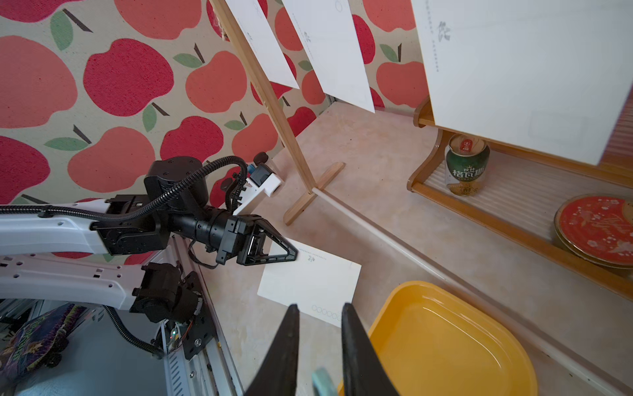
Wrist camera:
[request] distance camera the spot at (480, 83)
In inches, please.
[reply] Approx. 5 inches.
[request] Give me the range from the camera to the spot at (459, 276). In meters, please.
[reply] Approx. 0.37 meters.
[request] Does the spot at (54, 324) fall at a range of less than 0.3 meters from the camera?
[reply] No.
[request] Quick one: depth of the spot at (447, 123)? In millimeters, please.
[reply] Approx. 174 millimeters.
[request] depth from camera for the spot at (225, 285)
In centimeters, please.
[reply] Approx. 54 centimeters.
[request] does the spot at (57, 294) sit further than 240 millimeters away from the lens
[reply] Yes.
